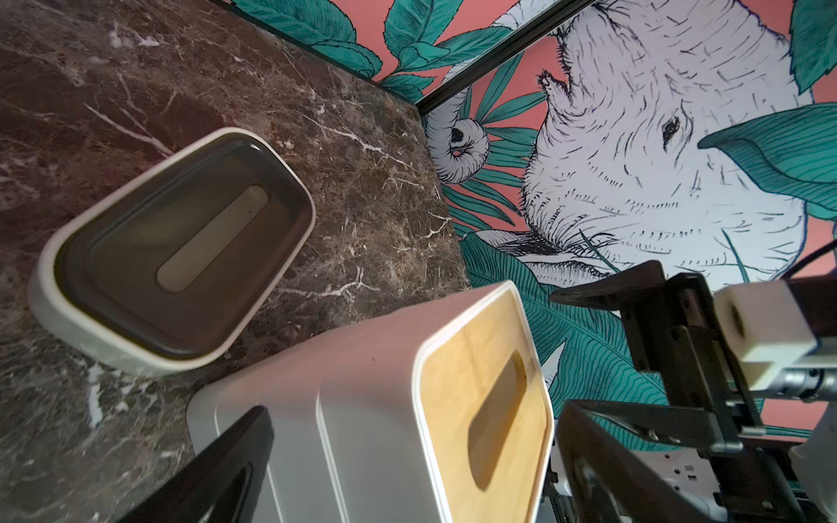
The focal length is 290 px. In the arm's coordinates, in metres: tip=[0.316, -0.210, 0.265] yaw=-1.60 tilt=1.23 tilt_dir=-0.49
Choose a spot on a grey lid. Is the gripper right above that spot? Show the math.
Grey lid: pixel (167, 267)
Where the gripper would land: (159, 431)
Offset right in the image ~ -0.047 m (measured parallel to the ground, though from here the point appears right of the landing spot)
Offset up in the image ~ 0.096 m
Image right, in the arm's axes = (cos(yaw), sin(yaw)) = (cos(-1.60), sin(-1.60)) = (-0.029, -1.000)
Image up, in the arm's axes = (-sin(yaw), cos(yaw)) = (1.000, -0.029)
Move = offset right * image right + offset up * image up = -0.047 * (-0.029, -1.000) + 0.096 * (1.000, -0.029) = (0.097, 0.044) m
New position = tip + move = (0.316, -0.210) + (0.097, 0.044) = (0.413, -0.166) m
Length of the move = sqrt(0.097**2 + 0.044**2) = 0.107 m
Lined up (within 0.02 m)? 0.107 >= 0.02, so no
